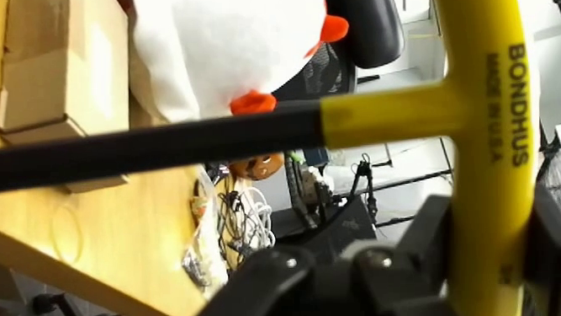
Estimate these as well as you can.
Please report the distance between the lens and pixel (463, 299). Reply in plain English.
From where the picture was taken, pixel (463, 299) is about 10.0 centimeters away.

How far is pixel (7, 291) from where the picture was taken? Reply in plain English.
From the lens, pixel (7, 291) is about 128.9 centimeters away.

Is it more than 90 centimeters from the camera to pixel (127, 200)? Write 1 for yes and 0 for no.
0

camera to pixel (240, 43) distance pls
Reply in plain English.
The range from the camera to pixel (240, 43) is 59.5 centimeters.

Pixel (127, 200) from pixel (532, 196), distance? Reply in plain English.
The segment joining pixel (127, 200) and pixel (532, 196) has a length of 48.5 centimeters.

What's the as-the-crow-flies distance from pixel (240, 43) to pixel (463, 299)? Reply in plain English.
The estimated distance from pixel (463, 299) to pixel (240, 43) is 51.6 centimeters.

